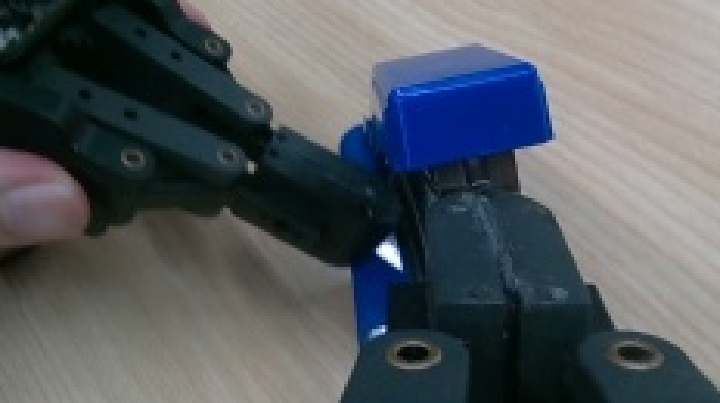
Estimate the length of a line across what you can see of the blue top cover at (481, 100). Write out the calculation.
Real size ~ 3.6 cm
Edge pixels: (382, 119), (541, 89)
Apparent size = sqrt((541 - 382)**2 + (119 - 89)**2) = 162 px
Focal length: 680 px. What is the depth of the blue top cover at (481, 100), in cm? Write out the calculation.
Distance = focal length * real size / apparent size = 680 * 3.6 / 162 = 15.1 cm
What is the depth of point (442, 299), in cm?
7.8
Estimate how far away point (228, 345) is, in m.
0.189
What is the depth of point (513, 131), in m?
0.151
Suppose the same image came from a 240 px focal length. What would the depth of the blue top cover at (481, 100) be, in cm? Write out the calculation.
Distance = focal length * real size / apparent size = 240 * 3.6 / 162 = 5.3 cm
